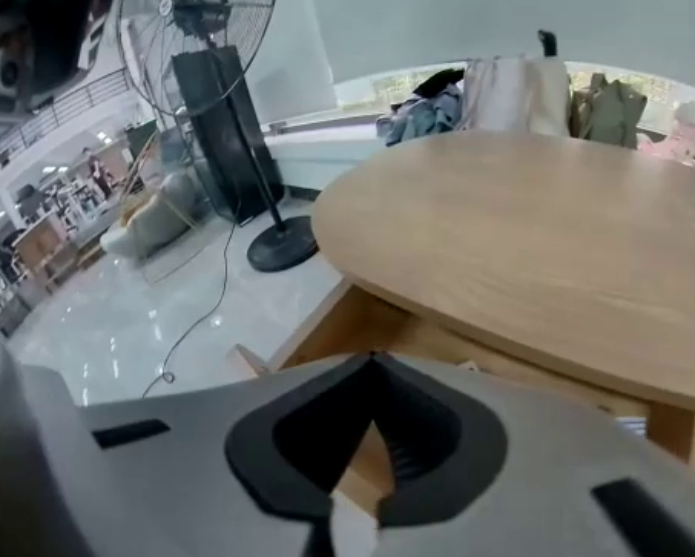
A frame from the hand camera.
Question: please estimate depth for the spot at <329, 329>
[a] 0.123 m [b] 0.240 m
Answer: [b]

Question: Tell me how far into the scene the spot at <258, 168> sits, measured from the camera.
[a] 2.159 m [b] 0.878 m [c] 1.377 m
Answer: [b]

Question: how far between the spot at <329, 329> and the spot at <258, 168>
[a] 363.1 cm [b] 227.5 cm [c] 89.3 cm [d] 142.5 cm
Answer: [c]

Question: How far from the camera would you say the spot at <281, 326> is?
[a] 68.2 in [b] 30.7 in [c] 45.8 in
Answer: [b]

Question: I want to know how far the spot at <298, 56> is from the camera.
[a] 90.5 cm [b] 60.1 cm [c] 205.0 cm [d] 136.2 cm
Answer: [a]

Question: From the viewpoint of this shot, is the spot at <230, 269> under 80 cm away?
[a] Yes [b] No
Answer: [b]

